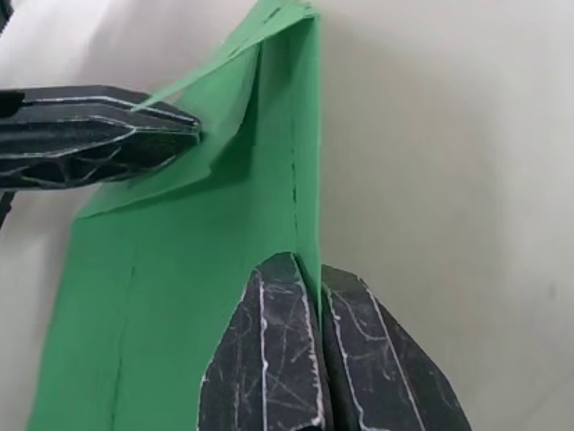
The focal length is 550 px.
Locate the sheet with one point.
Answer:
(181, 282)

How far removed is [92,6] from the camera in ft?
0.84

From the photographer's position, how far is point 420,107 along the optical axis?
151mm

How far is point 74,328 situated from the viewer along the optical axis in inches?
6.67

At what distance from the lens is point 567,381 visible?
11.0cm

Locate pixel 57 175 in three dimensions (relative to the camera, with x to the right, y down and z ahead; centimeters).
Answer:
(-6.7, -1.2, 15.7)

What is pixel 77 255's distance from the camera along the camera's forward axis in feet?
0.60

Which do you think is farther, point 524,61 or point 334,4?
point 334,4

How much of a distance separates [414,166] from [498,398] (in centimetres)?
6.0

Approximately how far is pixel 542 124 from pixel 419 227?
3.9 centimetres

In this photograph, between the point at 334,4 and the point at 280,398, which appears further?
the point at 334,4

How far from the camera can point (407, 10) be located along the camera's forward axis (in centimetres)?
16.6

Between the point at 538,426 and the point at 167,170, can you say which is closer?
the point at 538,426

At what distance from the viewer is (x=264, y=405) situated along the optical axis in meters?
0.06

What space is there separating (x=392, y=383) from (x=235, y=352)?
0.02m

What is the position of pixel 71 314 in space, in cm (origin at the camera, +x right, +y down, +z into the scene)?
(-6.9, 3.2, 17.2)

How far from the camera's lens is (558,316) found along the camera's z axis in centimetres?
11.6
